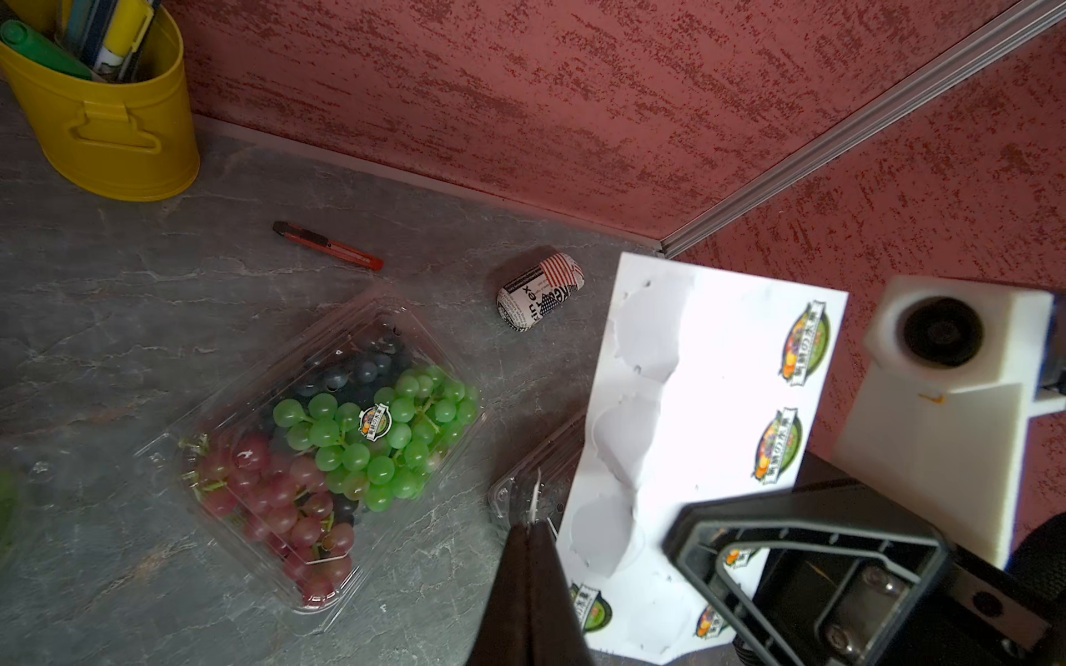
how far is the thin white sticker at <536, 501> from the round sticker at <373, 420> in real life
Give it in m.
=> 0.160 m.
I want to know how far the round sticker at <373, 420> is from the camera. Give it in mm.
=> 272 mm.
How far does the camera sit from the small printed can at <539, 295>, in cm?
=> 48.4 cm.
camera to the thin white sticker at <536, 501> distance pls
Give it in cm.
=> 33.7 cm.
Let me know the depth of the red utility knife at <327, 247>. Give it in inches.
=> 14.9 in.
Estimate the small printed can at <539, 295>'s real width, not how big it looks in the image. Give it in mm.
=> 57 mm.
